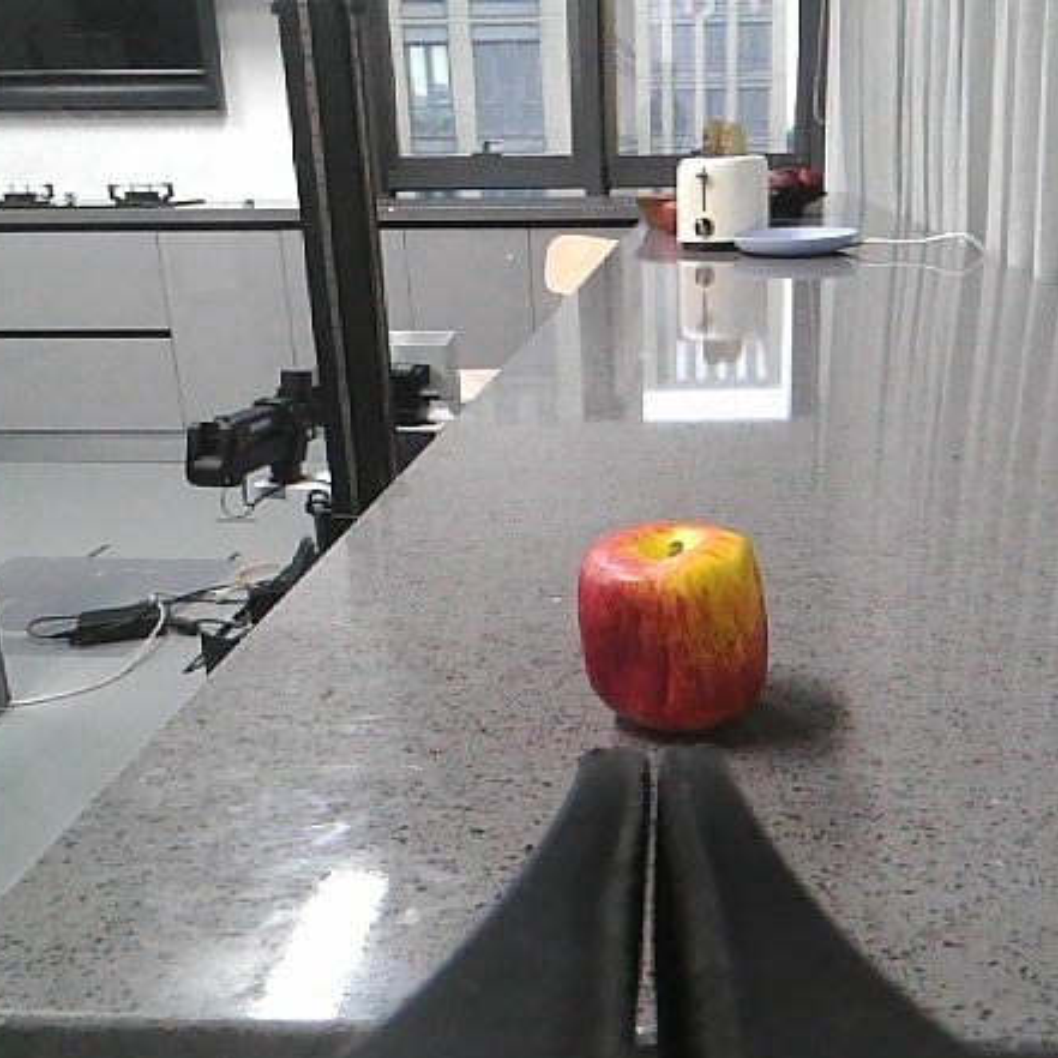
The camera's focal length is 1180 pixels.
How far would I have to move to get from the apple to the toaster in a straight line? Measure in centimetres.
190 centimetres

check: width of the apple < 5 centimetres? Return a boolean.
false

What depth does the camera see the apple at? Measure in centimetres.
38 centimetres

please estimate depth for the toaster
Measure in centimetres.
217 centimetres

